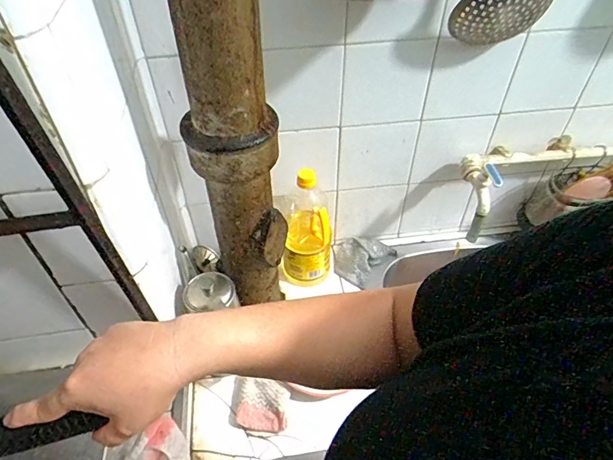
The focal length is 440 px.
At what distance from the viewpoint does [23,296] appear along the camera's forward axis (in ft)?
1.898

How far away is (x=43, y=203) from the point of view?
0.468 m

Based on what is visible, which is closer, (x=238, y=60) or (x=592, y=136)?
(x=238, y=60)

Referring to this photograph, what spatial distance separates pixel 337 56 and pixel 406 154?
26.1 centimetres

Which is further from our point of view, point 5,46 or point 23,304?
point 23,304

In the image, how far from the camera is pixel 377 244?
40.72 inches

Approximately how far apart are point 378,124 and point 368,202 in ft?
0.669

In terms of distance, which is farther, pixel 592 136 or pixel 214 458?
pixel 592 136

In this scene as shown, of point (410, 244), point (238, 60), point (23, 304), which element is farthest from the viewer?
point (410, 244)

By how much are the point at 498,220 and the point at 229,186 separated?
2.351 ft

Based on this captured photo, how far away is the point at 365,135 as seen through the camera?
0.839 metres

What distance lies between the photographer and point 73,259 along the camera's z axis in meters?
0.535

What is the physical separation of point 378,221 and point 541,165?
14.19 inches

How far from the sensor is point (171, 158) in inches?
32.52

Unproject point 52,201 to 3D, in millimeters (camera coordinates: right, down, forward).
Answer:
(-269, -30, 466)

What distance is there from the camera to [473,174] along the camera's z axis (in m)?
0.845

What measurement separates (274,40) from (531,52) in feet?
1.392

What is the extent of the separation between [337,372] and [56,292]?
0.412 m

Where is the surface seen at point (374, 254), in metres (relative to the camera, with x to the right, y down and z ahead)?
(0.154, 0.057, 1.002)

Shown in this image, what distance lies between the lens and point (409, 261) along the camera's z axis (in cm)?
102.8

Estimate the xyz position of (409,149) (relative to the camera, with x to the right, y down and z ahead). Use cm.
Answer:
(20.4, -16.0, 87.7)

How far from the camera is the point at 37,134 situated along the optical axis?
1.215 ft

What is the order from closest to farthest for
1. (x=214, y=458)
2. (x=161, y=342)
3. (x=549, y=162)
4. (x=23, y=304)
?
1. (x=161, y=342)
2. (x=23, y=304)
3. (x=214, y=458)
4. (x=549, y=162)
